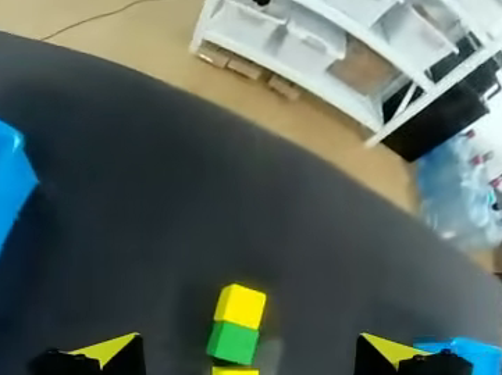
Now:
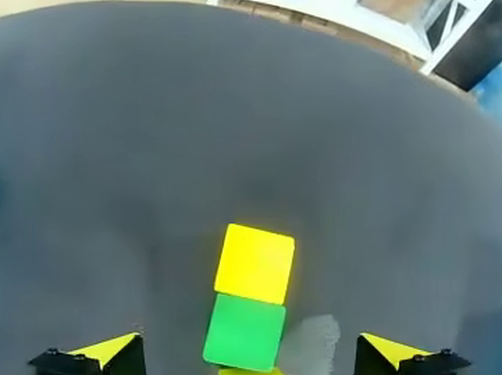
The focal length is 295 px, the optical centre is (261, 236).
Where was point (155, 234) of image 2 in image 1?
[179, 281]
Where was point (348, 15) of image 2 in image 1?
[314, 82]
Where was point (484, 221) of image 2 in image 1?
[383, 291]
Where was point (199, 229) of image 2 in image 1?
[207, 282]
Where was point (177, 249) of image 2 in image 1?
[193, 292]
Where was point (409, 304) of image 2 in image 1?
[325, 339]
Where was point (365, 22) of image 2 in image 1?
[328, 90]
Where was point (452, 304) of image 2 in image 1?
[354, 342]
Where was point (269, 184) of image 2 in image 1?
[249, 259]
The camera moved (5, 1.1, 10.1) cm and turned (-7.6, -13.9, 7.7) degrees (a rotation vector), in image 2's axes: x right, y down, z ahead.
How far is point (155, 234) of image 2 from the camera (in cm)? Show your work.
Match in image 1: (179, 281)
Lens distortion: too large to triangulate
Estimated depth ≈ 14.5 cm
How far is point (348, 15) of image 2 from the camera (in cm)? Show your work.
Match in image 1: (314, 82)
Lens distortion: too large to triangulate
Estimated depth ≈ 100.4 cm
